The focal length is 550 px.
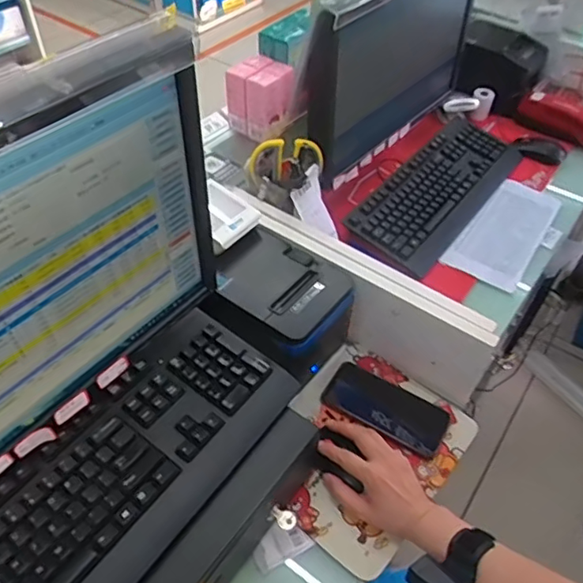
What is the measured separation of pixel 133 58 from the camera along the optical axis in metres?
0.39

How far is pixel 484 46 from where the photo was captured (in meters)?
1.14

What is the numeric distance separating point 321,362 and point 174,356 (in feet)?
0.83

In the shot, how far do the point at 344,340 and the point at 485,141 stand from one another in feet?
1.87

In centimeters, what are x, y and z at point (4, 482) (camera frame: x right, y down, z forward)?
(-26.3, 17.5, 50.3)

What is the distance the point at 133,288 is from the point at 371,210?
1.691 feet

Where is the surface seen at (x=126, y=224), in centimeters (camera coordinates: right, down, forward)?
(-14.2, -5.8, 47.4)

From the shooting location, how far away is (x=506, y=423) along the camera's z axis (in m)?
1.71

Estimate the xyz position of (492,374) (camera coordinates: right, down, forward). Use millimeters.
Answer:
(543, 225, 1481)

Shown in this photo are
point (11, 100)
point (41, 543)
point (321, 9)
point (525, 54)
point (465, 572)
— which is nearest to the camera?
point (11, 100)

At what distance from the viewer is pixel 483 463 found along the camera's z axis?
1.85m

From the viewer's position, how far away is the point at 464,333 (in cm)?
65.4

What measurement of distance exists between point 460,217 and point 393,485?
52.6 centimetres

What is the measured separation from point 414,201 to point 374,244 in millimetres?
129

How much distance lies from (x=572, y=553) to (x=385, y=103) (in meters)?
1.63

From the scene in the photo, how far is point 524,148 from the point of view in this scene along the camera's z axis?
1094 millimetres

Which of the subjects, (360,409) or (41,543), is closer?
(41,543)

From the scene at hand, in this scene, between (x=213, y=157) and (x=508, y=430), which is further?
(x=508, y=430)

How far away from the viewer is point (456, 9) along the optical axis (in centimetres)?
98.9

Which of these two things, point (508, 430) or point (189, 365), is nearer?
point (189, 365)

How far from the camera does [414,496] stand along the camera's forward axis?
0.61 meters

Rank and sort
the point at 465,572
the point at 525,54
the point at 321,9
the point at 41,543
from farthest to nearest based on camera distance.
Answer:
1. the point at 525,54
2. the point at 321,9
3. the point at 465,572
4. the point at 41,543

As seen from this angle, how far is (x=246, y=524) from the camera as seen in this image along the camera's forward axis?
0.59 m
